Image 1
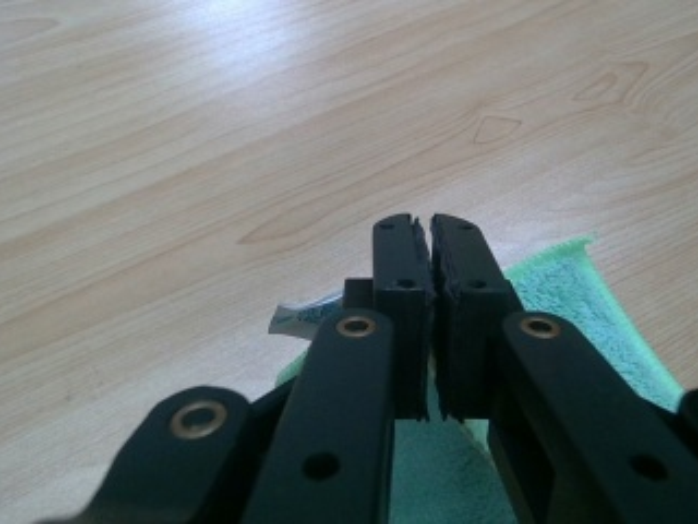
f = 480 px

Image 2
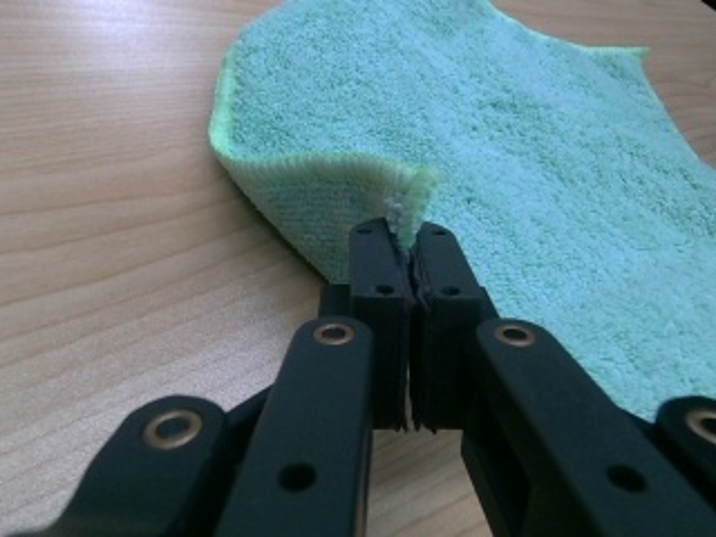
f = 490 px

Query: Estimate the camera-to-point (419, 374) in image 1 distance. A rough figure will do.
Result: Roughly 9 centimetres from the viewpoint.
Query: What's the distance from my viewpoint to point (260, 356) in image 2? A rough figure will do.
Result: Maybe 12 centimetres.
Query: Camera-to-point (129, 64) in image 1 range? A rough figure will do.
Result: 25 centimetres from the camera.
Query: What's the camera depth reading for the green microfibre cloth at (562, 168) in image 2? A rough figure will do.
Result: Roughly 21 centimetres from the viewpoint.
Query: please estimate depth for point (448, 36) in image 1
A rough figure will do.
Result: 27 centimetres.
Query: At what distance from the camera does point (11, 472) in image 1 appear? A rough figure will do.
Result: Roughly 17 centimetres.
